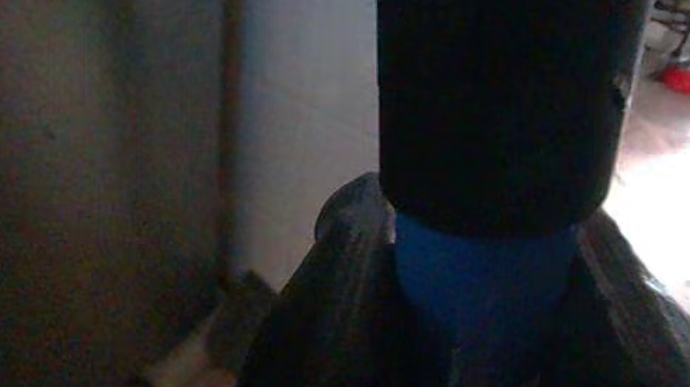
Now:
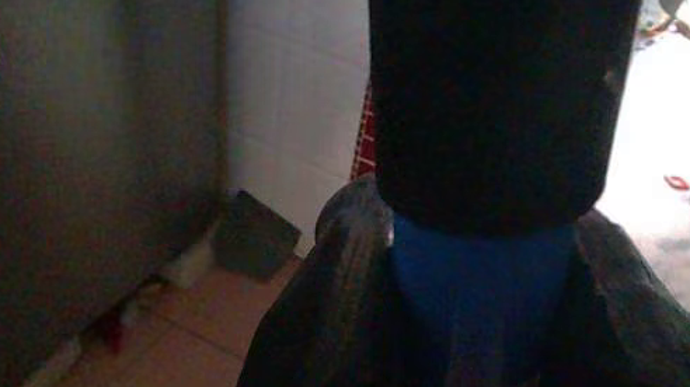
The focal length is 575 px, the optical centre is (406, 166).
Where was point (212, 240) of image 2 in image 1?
[208, 335]
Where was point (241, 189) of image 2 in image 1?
[250, 270]
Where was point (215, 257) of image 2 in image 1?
[209, 356]
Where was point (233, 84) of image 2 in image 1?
[245, 149]
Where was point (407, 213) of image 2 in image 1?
on the gripper
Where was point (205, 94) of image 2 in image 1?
[202, 167]
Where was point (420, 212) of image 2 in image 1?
on the gripper
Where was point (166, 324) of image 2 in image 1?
out of view
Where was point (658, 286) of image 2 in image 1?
on the gripper
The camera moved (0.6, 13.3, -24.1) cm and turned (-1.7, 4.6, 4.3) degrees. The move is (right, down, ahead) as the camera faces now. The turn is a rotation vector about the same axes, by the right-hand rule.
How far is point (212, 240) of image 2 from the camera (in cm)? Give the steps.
Match in image 1: (208, 335)
Lens distortion: small
Corrected for the turn = (208, 335) rotated by (1.7, -4.6, -4.3) degrees = (170, 338)
Disparity in y = 338 - 240 = 98 px
Pixels from centre = 338 - 166 = 172 px
Depth = (focal length · move down - pixels from centre · move ahead) / disparity = (575 · 13.3 - 172 · (-24.1)) / 98 = (7647.5 - (-4145.2)) / 98 = 11792.7 / 98 = 120.3 cm
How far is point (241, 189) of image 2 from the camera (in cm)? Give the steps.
Match in image 1: (250, 270)
Lens distortion: small
Corrected for the turn = (250, 270) rotated by (1.7, -4.6, -4.3) degrees = (208, 268)
Disparity in y = 268 - 189 = 79 px
Pixels from centre = 268 - 166 = 102 px
Depth = (focal length · move down - pixels from centre · move ahead) / disparity = (575 · 13.3 - 102 · (-24.1)) / 79 = (7647.5 - (-2458.2)) / 79 = 10105.7 / 79 = 127.9 cm
